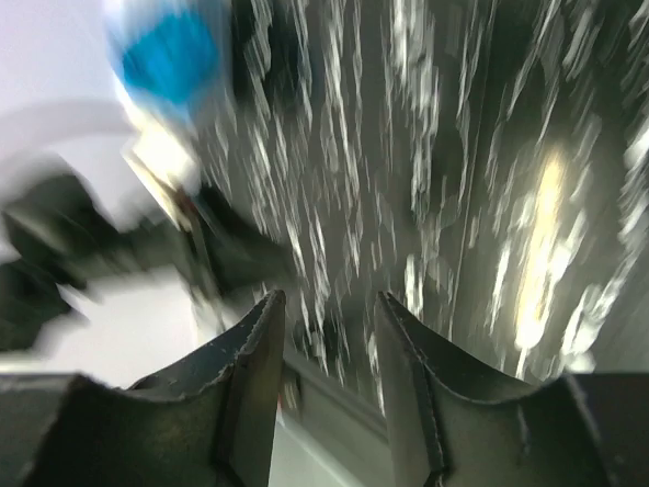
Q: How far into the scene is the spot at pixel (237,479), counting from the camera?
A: ~7.6 cm.
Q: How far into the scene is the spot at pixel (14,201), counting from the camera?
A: ~33.1 cm.
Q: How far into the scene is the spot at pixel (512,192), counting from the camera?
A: ~36.7 cm.
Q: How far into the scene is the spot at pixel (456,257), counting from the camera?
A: ~42.4 cm.
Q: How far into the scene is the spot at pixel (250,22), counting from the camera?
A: ~62.4 cm.
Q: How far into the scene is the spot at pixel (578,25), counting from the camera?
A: ~30.5 cm.
